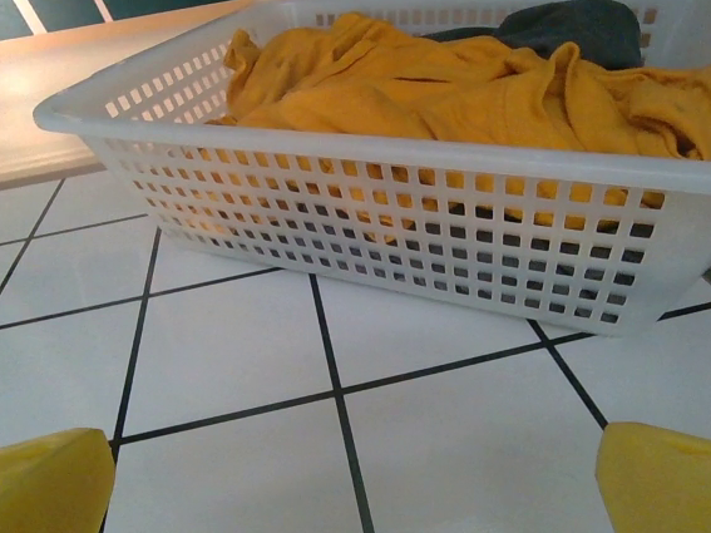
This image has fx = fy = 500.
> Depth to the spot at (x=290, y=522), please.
17.9 cm
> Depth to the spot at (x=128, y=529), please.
18.3 cm
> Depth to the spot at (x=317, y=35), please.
36.7 cm
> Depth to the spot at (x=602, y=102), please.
21.3 cm
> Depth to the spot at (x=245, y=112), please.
34.5 cm
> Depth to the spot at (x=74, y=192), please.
41.2 cm
